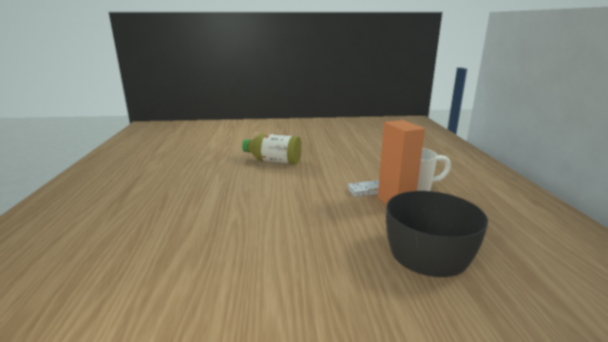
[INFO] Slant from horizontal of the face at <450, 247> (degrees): 86
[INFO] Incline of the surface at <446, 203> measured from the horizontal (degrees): 86
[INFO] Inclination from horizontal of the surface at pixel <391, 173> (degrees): 90
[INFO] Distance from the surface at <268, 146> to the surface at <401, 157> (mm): 321
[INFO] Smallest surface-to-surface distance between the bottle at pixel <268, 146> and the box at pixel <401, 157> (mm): 213
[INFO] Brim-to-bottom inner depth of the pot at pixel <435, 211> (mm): 64
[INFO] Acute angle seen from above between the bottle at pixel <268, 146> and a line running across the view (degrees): 17
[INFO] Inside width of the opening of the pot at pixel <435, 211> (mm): 124
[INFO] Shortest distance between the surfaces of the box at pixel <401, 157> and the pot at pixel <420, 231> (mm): 56
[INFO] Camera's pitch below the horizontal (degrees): 22
